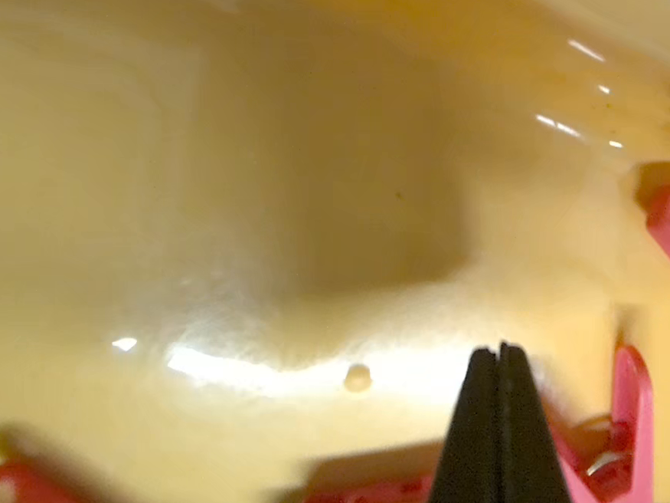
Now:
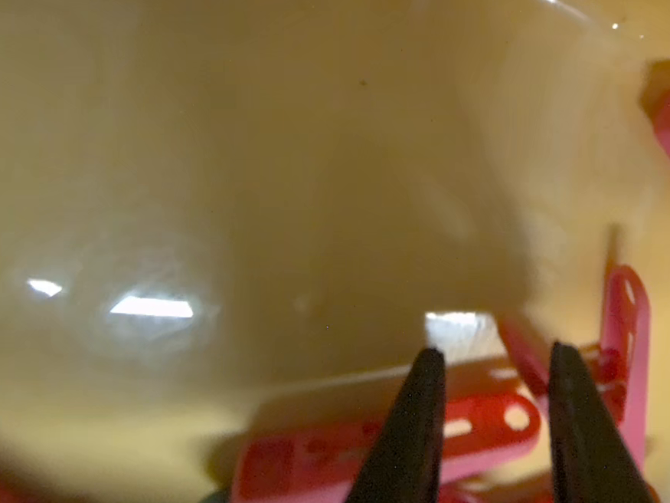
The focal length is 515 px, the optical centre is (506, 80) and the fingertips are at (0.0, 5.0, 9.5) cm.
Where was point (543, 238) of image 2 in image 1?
[555, 319]
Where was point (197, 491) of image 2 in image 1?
out of view
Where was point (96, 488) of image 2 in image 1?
out of view
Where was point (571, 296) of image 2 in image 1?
[584, 371]
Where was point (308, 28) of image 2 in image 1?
[352, 149]
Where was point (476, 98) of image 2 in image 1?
[491, 199]
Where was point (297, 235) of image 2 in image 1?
[344, 316]
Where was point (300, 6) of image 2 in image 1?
[345, 131]
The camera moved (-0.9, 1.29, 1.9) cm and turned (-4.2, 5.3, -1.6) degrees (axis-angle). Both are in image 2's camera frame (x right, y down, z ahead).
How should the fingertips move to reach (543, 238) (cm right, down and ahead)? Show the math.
Same point in image 1: (555, 319)
Lens distortion: small
Corrected for the turn = (555, 319) rotated by (4.2, -5.3, 1.6) degrees = (501, 274)
Parallax in x = 501 - 543 = -42 px
Pixels from centre = 501 - 506 = -5 px
Depth = (focal length * move right - pixels from centre * move ahead) / parallax = (515 * (-0.9) - (-5) * 1.9) / (-42) = (-463.5 - (-9.5)) / (-42) = -454 / (-42) = 10.8 cm
Right of the camera ≈ 0.8 cm
Down from the camera ≈ 3.1 cm
From the fingertips = (right, down, depth) - fingertips = (0.8, 3.1, 10.8) - (0.0, 5.0, 9.5) = (0.8, -1.9, 1.3) cm
If I closed now, would that point be between the fingertips? no
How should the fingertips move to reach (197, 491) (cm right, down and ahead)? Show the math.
Same point in image 1: out of view, so can't triangulate
Depth by eye ≈ 9.1 cm
Right of the camera ≈ -5.5 cm
Down from the camera ≈ 6.8 cm
From the fingertips = (right, down, depth) - fingertips = (-5.5, 6.8, 9.1) - (0.0, 5.0, 9.5) = (-5.5, 1.8, -0.4) cm
If I closed now, would that point be between the fingertips? no
